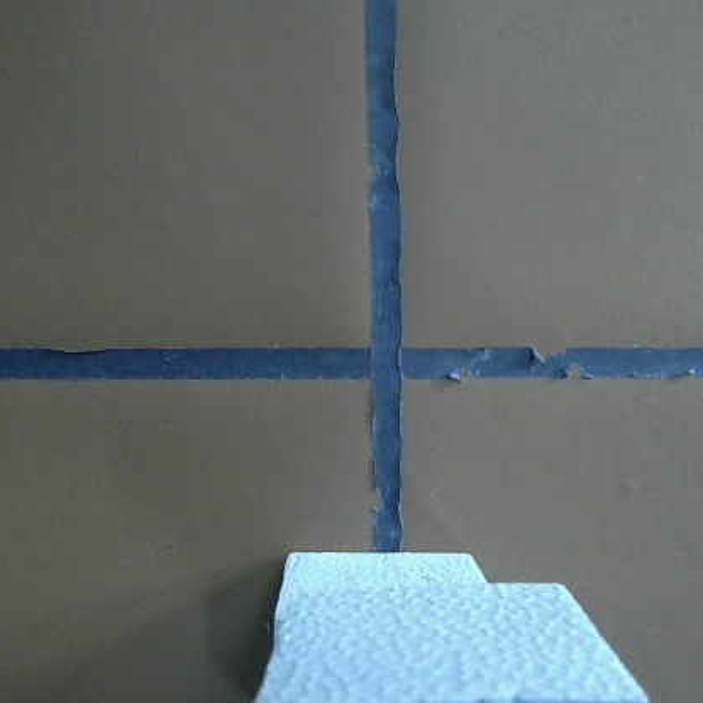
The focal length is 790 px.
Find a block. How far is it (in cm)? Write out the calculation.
Location: (451, 695)
Edges: (263, 683), (636, 683)
Apparent size = 636 − 263 = 373 px
Real size ≈ 6.7 cm
Depth = focal length × real size ÷ apparent size = 790 × 6.7 ÷ 373 = 14.2 cm
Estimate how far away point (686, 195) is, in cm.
25.3
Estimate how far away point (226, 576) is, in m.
0.25
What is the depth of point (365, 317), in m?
0.25
